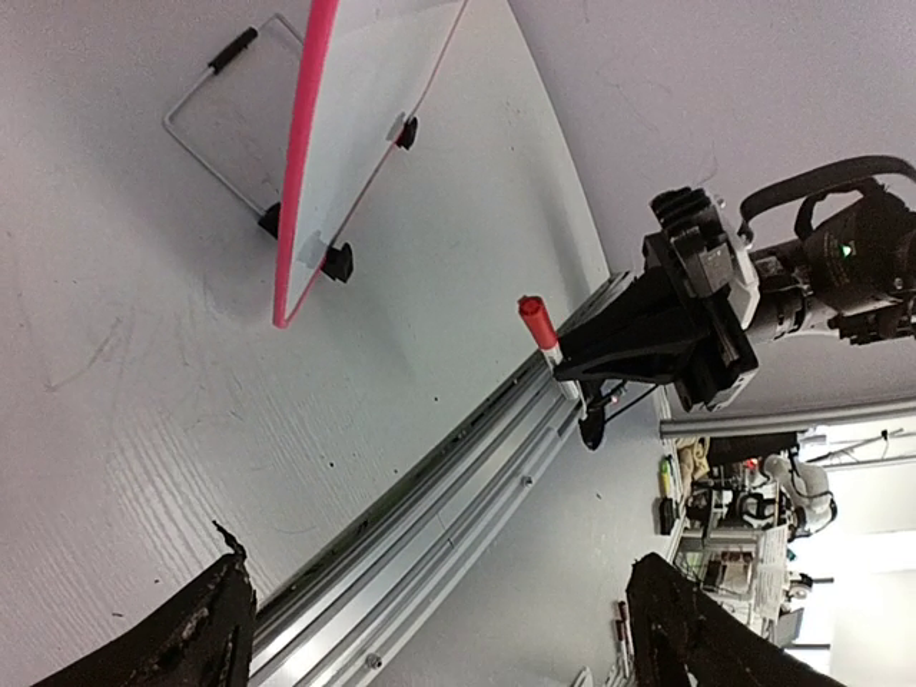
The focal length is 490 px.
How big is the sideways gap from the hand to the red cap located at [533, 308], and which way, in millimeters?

right by 40 mm

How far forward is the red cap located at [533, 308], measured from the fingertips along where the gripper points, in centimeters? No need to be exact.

15 cm

